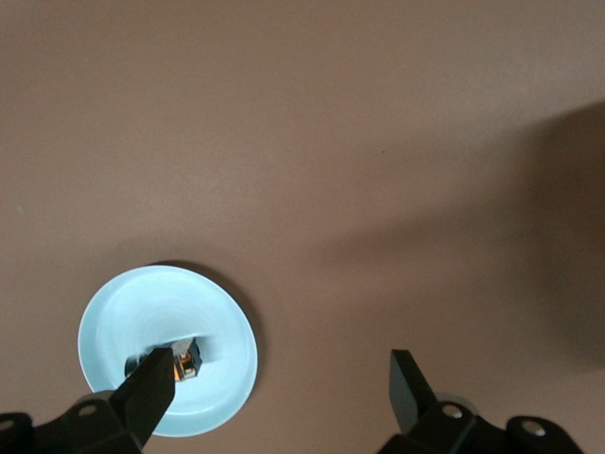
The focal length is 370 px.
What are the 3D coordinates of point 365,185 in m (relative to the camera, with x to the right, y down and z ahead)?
(0.057, -0.043, 0.348)

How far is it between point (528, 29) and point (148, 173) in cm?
37.1

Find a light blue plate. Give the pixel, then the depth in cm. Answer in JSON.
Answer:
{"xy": [143, 312], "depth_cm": 37.4}

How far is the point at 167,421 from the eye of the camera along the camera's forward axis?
388 millimetres

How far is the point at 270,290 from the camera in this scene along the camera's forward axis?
370 mm

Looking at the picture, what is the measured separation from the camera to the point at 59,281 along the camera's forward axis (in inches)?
14.93

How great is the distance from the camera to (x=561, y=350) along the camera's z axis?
1.199ft

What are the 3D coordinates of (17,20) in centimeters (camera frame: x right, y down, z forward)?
(-26.6, -19.5, 33.8)

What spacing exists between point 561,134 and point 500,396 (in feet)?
0.872

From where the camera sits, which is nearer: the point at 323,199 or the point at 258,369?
the point at 323,199

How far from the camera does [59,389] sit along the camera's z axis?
0.400 meters

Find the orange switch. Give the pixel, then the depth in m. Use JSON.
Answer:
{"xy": [190, 364], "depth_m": 0.353}

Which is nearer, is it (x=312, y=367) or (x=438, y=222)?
(x=438, y=222)

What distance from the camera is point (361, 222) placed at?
354 mm

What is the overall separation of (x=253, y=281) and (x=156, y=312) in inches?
4.17

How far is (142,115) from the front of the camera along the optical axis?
347mm

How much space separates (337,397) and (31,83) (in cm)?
43.5

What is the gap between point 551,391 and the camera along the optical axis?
37.3 centimetres

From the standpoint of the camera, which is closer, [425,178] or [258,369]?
[425,178]
